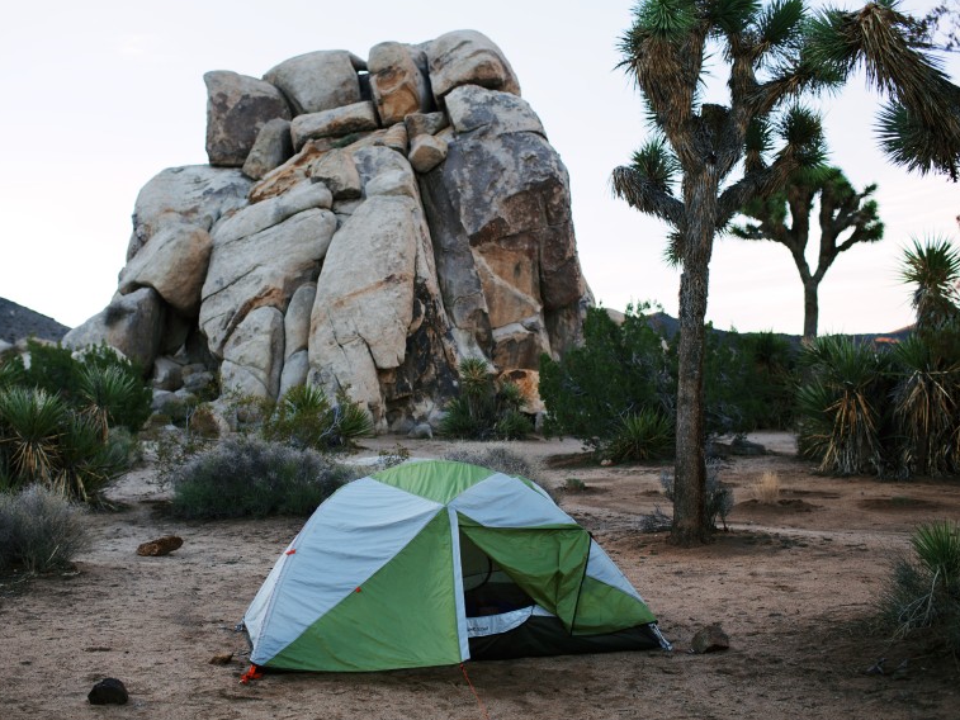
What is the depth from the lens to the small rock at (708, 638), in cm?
693.4
